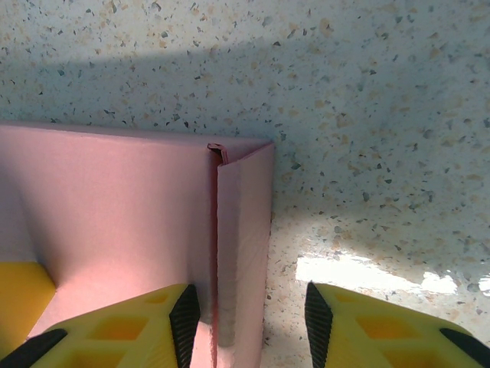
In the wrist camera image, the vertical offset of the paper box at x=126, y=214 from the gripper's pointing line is 2 cm up.
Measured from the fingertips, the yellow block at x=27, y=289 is 8 cm away.
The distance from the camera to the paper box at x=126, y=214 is 9 cm.
